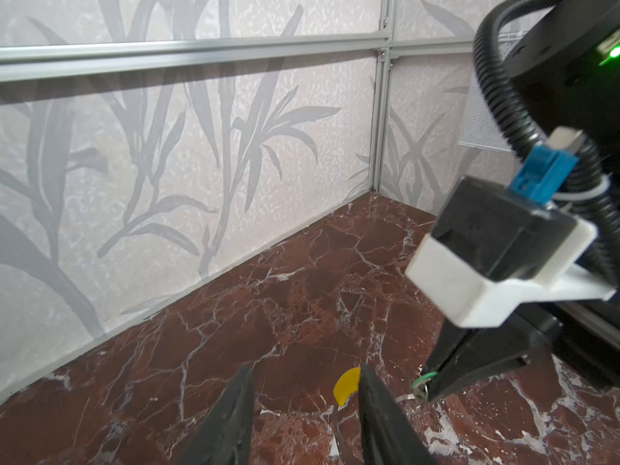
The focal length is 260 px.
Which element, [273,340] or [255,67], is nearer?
[273,340]

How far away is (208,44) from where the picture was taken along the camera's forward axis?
1.342 feet

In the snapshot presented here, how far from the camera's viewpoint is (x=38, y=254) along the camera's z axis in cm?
37.9

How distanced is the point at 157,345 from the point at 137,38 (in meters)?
0.446

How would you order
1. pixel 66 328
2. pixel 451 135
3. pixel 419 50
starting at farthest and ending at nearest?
pixel 451 135 > pixel 419 50 > pixel 66 328

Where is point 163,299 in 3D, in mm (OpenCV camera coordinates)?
(-295, 126, 518)

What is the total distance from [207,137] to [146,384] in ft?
1.307

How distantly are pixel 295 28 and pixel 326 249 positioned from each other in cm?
44.2

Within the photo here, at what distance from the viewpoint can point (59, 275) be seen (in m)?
0.404

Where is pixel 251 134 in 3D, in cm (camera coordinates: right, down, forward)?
(-12.4, -19.4, 54.9)

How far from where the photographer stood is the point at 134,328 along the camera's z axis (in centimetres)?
46.5

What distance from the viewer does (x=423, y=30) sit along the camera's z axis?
0.636 m

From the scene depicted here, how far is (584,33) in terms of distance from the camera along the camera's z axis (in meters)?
0.110

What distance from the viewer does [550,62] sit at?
11.9 cm

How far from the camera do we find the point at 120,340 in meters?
0.447

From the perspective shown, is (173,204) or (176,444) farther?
(173,204)

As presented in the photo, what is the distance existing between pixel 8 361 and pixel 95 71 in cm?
43.0
